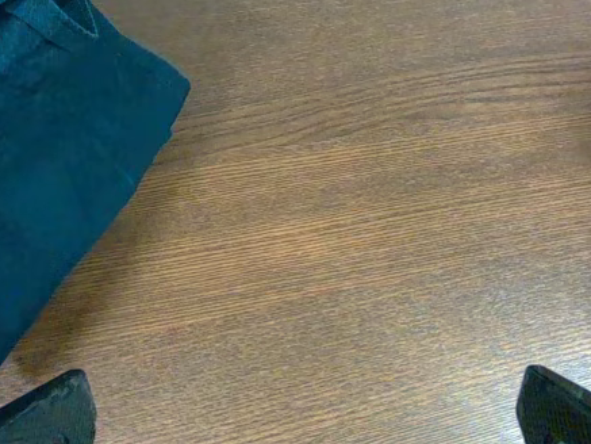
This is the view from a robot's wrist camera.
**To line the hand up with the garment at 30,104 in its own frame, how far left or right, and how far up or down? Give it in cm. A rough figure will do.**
Left 12 cm and up 4 cm

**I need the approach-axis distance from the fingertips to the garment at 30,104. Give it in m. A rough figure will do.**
0.12 m

